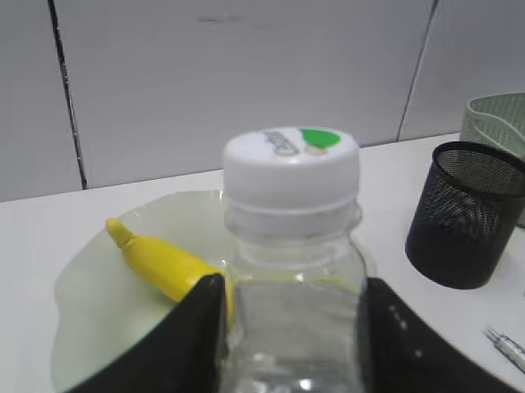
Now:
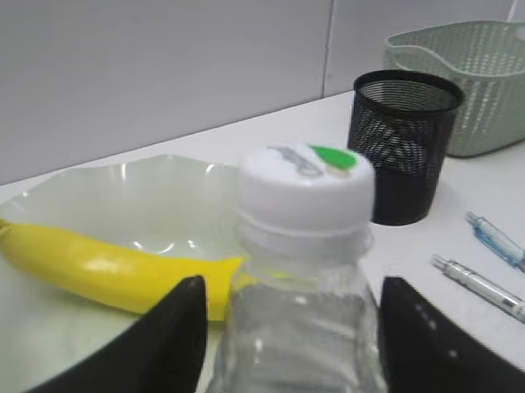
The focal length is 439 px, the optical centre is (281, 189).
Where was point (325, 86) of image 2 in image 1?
[401, 133]
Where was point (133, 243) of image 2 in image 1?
[221, 260]
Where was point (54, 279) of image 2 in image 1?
[160, 286]
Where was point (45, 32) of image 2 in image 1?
[174, 66]
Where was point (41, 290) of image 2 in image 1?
[146, 291]
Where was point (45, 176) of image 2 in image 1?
[149, 184]
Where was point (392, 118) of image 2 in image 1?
[470, 194]
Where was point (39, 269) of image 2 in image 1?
[151, 276]
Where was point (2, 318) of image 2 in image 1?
[116, 311]
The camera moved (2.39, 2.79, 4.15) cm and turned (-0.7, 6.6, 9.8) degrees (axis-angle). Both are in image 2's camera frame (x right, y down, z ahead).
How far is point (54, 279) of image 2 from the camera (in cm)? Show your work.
In image 1: (160, 286)
Lens distortion: small
With the camera's turn undone = (160, 286) rotated by (0.7, -6.6, -9.8) degrees = (123, 308)
Shift in x = 123 − 54 = 69 px
Pixels from centre = 123 − 281 = -158 px
Depth = (focal length × move right − pixels from centre × move ahead) ÷ shift = (439 × 2.39 − (-158) × 4.15) ÷ 69 = (1049.21 − (-655.7)) ÷ 69 = 1704.91 ÷ 69 = 24.7 cm
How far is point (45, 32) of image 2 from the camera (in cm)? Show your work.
In image 1: (174, 66)
Lens distortion: small
With the camera's turn undone = (174, 66) rotated by (0.7, -6.6, -9.8) degrees = (97, 81)
Shift in x = 97 − 45 = 52 px
Pixels from centre = 97 − 281 = -184 px
Depth = (focal length × move right − pixels from centre × move ahead) ÷ shift = (439 × 2.39 − (-184) × 4.15) ÷ 52 = (1049.21 − (-763.6)) ÷ 52 = 1812.81 ÷ 52 = 34.9 cm
